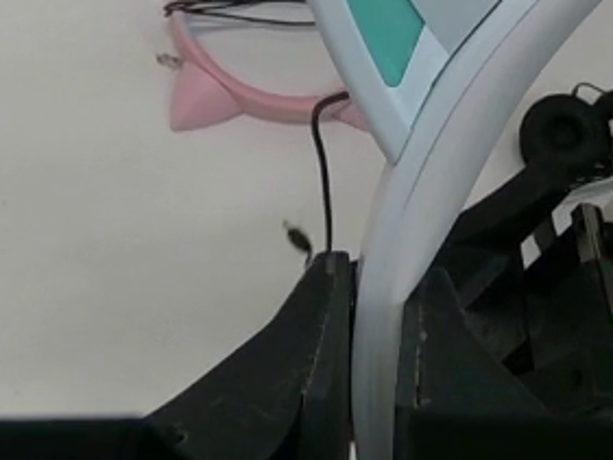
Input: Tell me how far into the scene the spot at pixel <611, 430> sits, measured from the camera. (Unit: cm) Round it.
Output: 3 centimeters.
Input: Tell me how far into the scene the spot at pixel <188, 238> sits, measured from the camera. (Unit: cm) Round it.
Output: 59 centimeters.
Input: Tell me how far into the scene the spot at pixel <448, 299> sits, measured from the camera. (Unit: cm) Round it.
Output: 12 centimeters.
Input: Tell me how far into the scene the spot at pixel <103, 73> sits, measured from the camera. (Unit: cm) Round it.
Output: 62 centimeters.
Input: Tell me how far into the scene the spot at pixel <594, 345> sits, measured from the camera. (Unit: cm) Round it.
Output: 30 centimeters.
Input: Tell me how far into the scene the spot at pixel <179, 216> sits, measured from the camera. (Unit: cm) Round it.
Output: 59 centimeters.
